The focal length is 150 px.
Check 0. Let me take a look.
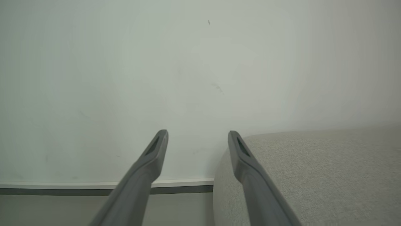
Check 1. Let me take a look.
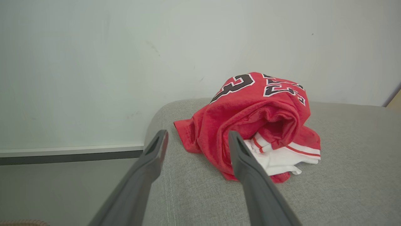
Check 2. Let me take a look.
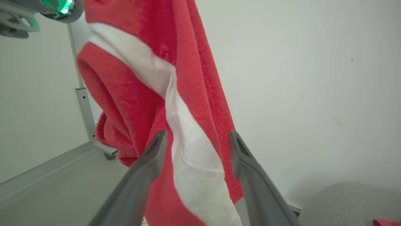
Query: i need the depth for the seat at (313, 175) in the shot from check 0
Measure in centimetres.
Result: Somewhere near 22.9 centimeters.
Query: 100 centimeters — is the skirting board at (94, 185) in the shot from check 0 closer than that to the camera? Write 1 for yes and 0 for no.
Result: 1
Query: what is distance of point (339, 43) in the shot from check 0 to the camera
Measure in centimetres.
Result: Roughly 39.3 centimeters.
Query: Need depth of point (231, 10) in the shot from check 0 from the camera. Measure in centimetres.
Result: Looks like 36.5 centimeters.
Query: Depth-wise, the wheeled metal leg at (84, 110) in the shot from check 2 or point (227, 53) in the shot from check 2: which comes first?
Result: Point (227, 53) in the shot from check 2 is the nearer one.
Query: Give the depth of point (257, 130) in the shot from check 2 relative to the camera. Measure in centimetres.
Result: Depth: 54.7 centimeters.
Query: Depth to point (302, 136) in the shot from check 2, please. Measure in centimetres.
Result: I'd estimate 48.4 centimeters.
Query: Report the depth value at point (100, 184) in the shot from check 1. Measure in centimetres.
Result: Approximately 51.1 centimeters.
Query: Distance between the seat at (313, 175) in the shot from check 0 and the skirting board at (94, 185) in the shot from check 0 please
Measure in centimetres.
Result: It comes to 70.6 centimeters.
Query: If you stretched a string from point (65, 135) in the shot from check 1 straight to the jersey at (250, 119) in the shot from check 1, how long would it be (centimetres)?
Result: Best guess: 59.7 centimeters.
